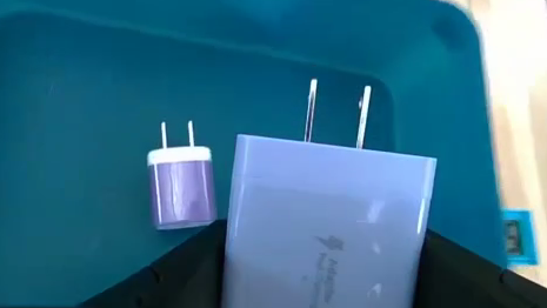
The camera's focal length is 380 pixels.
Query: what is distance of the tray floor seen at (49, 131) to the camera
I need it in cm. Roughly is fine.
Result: Around 19 centimeters
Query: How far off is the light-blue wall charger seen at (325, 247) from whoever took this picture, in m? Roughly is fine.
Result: Around 0.08 meters
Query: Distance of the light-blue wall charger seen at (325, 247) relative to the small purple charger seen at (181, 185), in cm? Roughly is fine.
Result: Around 11 centimeters
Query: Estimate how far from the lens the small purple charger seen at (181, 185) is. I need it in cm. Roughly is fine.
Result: Around 17 centimeters
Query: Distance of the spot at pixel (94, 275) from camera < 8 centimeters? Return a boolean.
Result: False
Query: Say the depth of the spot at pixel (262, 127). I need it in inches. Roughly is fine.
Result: Around 9 inches
